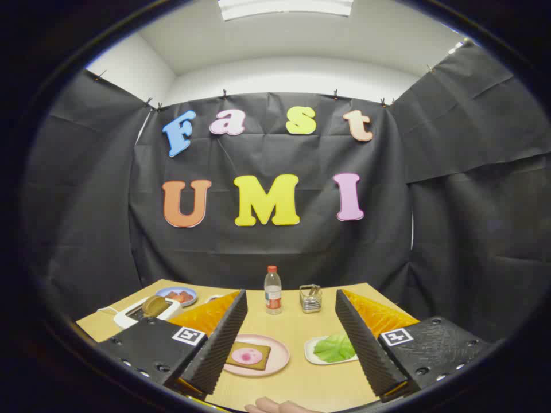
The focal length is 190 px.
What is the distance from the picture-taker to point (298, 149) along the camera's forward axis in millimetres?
1048

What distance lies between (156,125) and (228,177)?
83.5 cm

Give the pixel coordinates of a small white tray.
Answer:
(311,355)

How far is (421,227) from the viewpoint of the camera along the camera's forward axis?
0.805 metres

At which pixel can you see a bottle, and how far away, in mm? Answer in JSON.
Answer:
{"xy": [272, 290], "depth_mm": 588}

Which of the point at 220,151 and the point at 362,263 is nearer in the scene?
the point at 362,263

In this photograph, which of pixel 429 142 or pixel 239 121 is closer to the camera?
pixel 429 142

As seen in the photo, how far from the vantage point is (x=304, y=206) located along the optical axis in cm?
101.9

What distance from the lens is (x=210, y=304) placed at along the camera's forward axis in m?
0.108

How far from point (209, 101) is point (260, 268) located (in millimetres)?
1352

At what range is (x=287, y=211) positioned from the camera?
1.020m

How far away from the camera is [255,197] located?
3.387 feet

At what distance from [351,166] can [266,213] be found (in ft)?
1.948

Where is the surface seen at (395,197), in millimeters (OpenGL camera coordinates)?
(711, 66, -934)

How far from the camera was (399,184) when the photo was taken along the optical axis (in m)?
0.934

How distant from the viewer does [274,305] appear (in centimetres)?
58.3

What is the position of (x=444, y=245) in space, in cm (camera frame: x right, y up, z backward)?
(83.6, -22.5, -60.9)

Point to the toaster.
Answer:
[138, 314]

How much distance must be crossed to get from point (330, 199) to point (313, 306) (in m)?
0.656

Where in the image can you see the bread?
(248,355)

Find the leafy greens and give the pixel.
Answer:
(335, 347)

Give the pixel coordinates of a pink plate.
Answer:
(278, 358)

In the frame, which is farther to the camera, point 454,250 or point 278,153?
point 278,153
